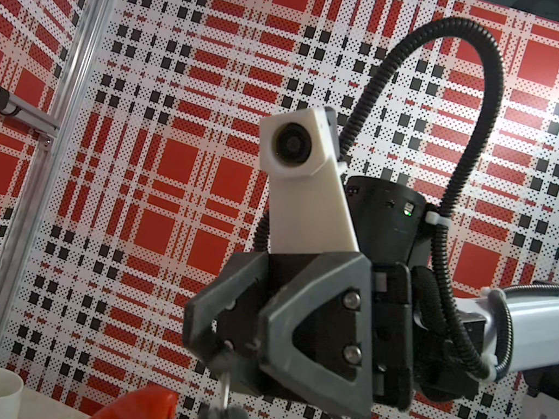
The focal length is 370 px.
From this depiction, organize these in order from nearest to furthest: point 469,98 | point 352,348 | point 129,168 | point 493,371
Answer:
point 352,348, point 493,371, point 129,168, point 469,98

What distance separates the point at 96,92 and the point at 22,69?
0.516ft

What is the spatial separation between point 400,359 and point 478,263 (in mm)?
634

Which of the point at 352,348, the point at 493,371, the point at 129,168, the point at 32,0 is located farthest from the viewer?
the point at 129,168

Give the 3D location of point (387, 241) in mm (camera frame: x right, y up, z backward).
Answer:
(69, -20, -259)

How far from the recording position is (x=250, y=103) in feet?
2.397

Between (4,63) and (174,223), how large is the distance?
1.235 feet

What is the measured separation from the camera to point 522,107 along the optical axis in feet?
2.492

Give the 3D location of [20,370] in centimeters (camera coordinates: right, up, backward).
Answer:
(-53.0, -30.7, -66.6)

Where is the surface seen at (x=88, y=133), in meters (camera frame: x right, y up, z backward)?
(-0.395, 0.146, -0.707)

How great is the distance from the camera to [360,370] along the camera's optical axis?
160 mm

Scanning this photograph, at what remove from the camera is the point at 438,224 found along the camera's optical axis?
0.901 feet

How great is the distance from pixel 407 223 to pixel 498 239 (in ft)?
1.863

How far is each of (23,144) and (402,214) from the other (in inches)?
26.58

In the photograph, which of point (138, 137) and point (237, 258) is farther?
point (138, 137)

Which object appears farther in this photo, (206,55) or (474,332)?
(206,55)

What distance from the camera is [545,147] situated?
0.757m

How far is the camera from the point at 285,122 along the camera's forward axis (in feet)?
0.623

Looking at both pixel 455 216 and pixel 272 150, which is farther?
pixel 455 216

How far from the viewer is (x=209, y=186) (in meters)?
0.714

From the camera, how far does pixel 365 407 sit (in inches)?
6.23

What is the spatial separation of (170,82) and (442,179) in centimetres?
55.0

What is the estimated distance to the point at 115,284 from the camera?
68.8cm
